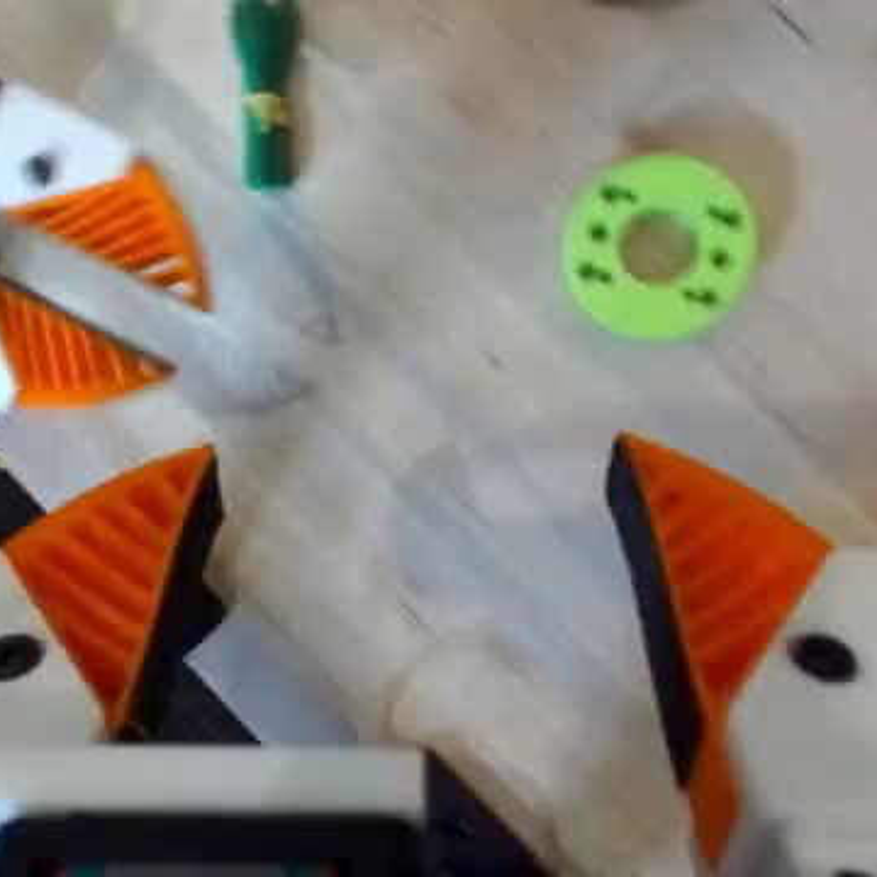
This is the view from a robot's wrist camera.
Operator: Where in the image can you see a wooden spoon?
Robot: No wooden spoon in view
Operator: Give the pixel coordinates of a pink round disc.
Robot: No pink round disc in view
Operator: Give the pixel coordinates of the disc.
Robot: (663,249)
